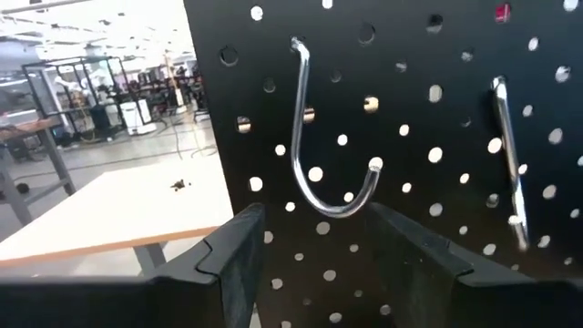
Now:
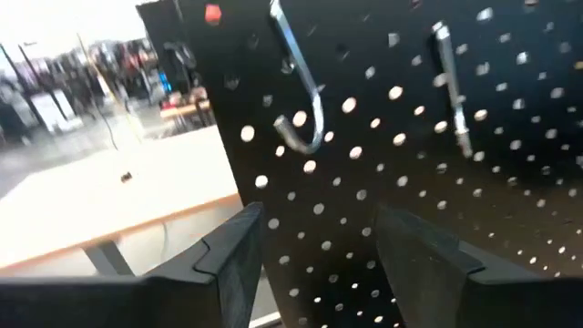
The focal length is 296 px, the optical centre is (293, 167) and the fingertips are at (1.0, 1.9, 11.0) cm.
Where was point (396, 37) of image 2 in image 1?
[439, 92]
